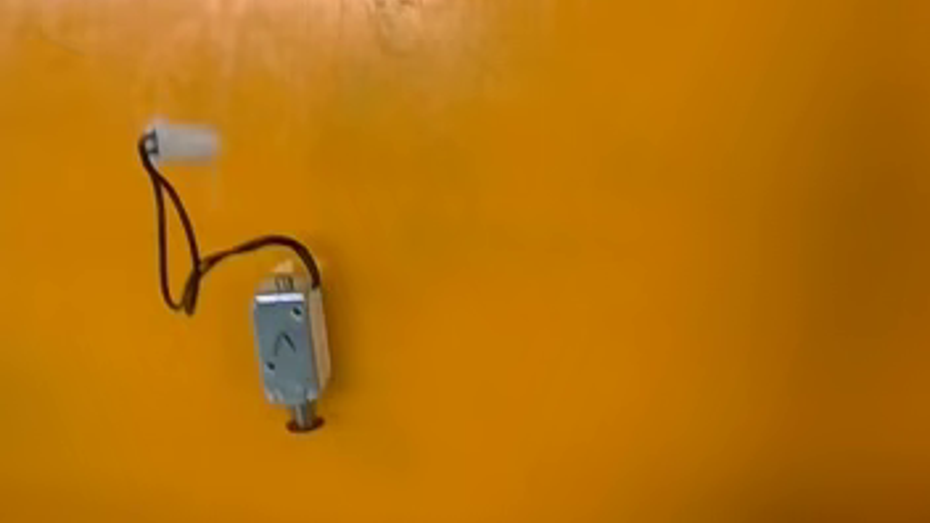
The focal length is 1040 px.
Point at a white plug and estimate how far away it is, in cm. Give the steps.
Location: (159, 138)
Edges: (146, 141), (220, 141)
Span in the image = 220 - 146 = 74 px
True span ≈ 1.3 cm
Depth = focal length * true span / span in the image = 1040 * 1.3 / 74 = 18.3 cm
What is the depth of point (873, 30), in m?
0.185
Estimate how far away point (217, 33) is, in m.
0.180
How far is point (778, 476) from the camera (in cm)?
20.8
